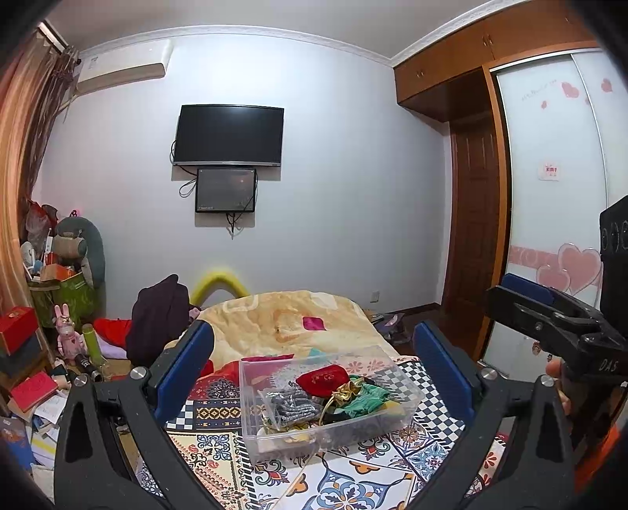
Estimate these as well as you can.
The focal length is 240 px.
Q: What is the depth value of the red pouch @ (323, 379) (m)? Roughly is fine. Answer in JSON.
A: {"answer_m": 0.3}
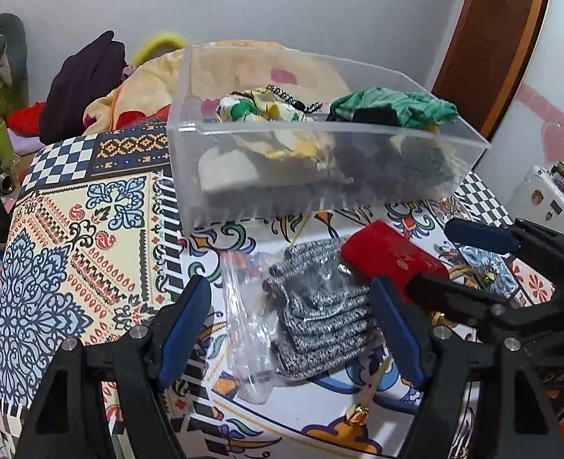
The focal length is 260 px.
Q: What is the depth value of the plastic bag @ (321, 311) (m)? Roughly is fine. Answer in JSON.
A: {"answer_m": 0.1}
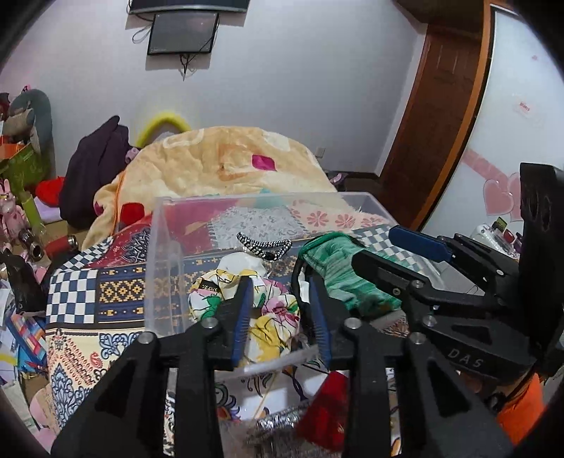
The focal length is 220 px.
Q: What is the depth value of the peach blanket @ (218, 162) (m)? Roughly is fine. Answer in JSON.
A: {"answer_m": 0.7}
